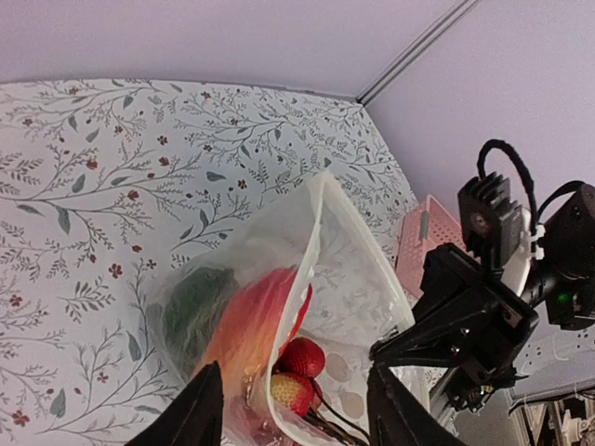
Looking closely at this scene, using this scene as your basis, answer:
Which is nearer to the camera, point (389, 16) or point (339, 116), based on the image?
point (389, 16)

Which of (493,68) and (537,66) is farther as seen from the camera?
(493,68)

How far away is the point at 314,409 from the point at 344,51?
27.83 inches

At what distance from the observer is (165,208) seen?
0.398m

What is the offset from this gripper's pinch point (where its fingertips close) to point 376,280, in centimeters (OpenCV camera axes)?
(4.7, -1.6, 8.3)

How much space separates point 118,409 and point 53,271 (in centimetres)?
16.7

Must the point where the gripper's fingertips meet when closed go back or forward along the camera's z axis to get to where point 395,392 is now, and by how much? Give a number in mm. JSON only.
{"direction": "back", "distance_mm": 20}

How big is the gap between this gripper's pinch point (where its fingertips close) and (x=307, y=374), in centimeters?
16.2

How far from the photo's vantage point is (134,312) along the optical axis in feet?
1.043

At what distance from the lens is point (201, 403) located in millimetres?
74

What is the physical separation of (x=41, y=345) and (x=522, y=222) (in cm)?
42.5

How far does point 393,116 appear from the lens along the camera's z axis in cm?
85.6

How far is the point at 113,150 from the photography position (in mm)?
386

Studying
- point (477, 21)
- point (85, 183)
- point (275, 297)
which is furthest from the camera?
point (477, 21)

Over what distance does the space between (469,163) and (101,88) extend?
2.684 feet

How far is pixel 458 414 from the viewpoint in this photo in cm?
52.4

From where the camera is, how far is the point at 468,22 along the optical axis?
627 millimetres

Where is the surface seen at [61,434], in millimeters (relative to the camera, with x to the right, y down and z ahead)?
(-237, 219, 209)

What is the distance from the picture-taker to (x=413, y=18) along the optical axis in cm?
62.4

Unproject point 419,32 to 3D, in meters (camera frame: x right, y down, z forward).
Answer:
(0.326, -0.487, 0.684)

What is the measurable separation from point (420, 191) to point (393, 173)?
12.1cm

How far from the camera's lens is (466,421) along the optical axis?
1.730 feet

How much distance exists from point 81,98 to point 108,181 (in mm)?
161

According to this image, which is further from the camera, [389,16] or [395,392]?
[389,16]

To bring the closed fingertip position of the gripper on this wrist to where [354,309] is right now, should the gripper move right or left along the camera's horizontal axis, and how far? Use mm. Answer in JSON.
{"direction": "right", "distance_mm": 40}

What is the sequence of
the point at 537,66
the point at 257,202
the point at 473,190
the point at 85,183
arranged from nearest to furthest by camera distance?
the point at 473,190 → the point at 85,183 → the point at 257,202 → the point at 537,66

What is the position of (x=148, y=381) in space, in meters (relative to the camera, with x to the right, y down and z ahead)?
(-0.160, 0.178, 0.291)
